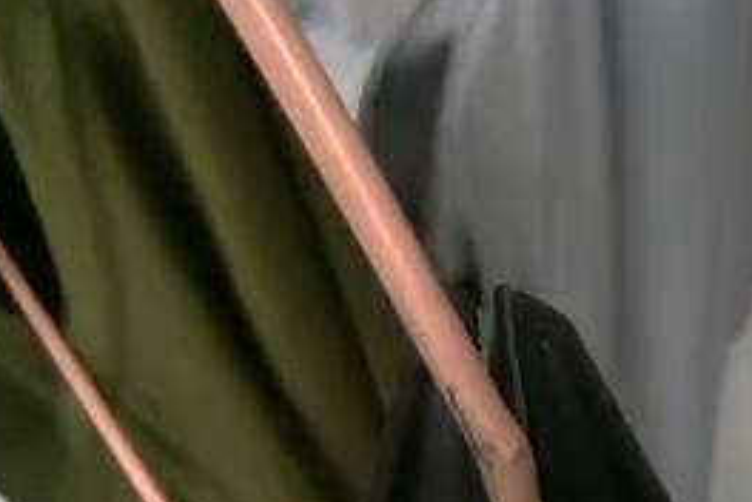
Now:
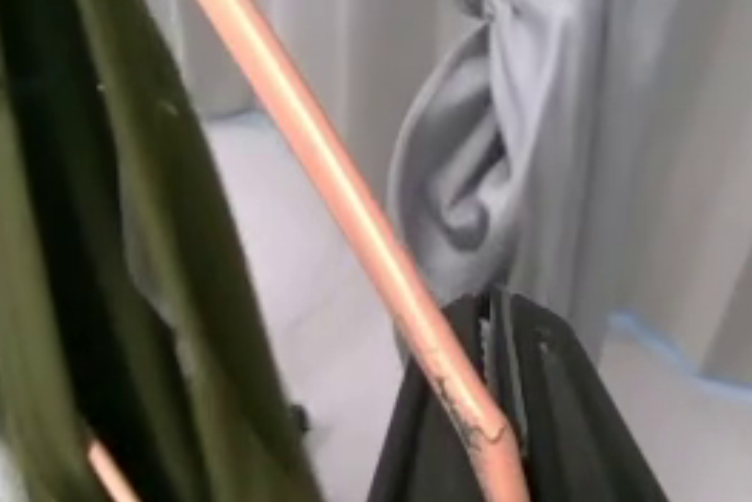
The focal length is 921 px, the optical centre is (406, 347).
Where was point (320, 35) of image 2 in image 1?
out of view
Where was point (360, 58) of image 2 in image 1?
out of view
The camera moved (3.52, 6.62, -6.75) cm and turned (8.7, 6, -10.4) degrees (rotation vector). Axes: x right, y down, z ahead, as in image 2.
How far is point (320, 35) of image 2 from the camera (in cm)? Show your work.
Same point in image 1: out of view, so can't triangulate
Depth by eye ≈ 146.2 cm
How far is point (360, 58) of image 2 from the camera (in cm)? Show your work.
Same point in image 1: out of view, so can't triangulate
Depth by eye ≈ 139.7 cm
